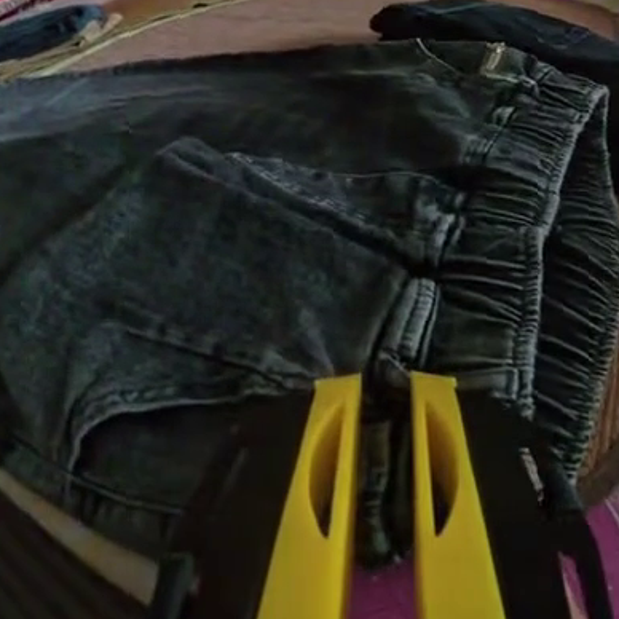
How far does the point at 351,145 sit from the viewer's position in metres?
0.463

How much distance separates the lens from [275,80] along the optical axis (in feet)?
2.170

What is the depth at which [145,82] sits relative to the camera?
739 millimetres

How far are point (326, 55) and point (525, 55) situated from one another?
0.946ft

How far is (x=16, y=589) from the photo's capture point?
0.228 m

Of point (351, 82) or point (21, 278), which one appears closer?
point (21, 278)

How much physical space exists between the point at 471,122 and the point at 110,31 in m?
1.316

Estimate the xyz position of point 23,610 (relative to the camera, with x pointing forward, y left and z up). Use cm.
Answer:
(21.8, 19.3, -17.7)

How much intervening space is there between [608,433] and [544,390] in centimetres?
6.1

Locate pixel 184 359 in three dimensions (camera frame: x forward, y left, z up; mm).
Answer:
(290, 82, -31)

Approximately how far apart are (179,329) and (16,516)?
6.95 inches

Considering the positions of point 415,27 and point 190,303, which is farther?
point 415,27

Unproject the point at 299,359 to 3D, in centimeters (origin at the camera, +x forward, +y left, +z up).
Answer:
(27.5, 0.7, -3.0)

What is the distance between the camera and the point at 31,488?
0.264 m

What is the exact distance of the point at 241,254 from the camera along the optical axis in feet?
1.103

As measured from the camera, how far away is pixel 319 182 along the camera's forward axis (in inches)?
15.47

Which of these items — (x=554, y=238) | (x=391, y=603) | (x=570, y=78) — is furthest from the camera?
(x=570, y=78)

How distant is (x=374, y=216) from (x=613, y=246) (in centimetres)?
19.9

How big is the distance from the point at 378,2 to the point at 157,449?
141.0 cm

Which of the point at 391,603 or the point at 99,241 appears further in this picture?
the point at 99,241

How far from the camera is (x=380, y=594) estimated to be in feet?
0.697

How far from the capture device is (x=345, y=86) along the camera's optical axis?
0.568 meters

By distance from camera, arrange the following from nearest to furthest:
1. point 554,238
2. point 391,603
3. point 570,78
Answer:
1. point 391,603
2. point 554,238
3. point 570,78
